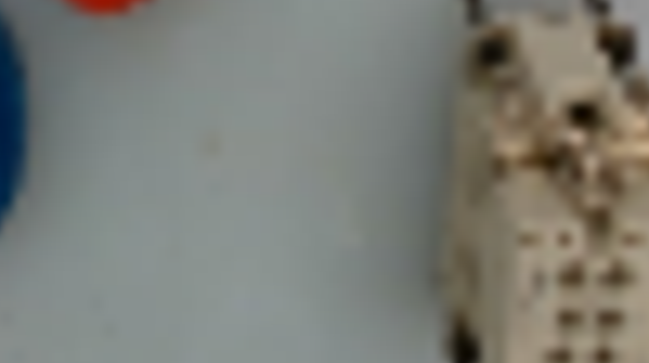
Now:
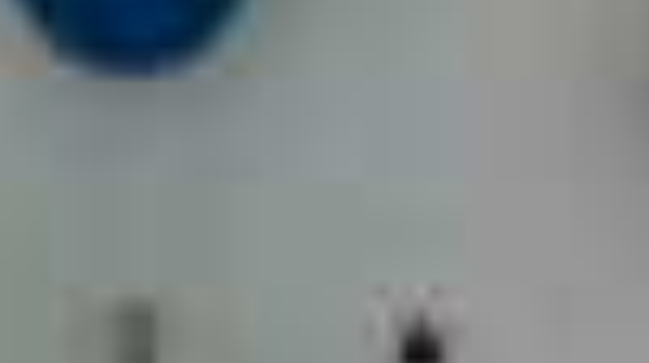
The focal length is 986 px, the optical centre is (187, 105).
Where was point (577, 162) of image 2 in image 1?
out of view
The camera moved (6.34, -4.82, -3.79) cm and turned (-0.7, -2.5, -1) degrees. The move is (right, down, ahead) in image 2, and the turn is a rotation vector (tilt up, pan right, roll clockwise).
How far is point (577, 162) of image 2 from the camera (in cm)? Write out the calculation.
Same point in image 1: out of view, so can't triangulate
Depth by eye ≈ 31.3 cm
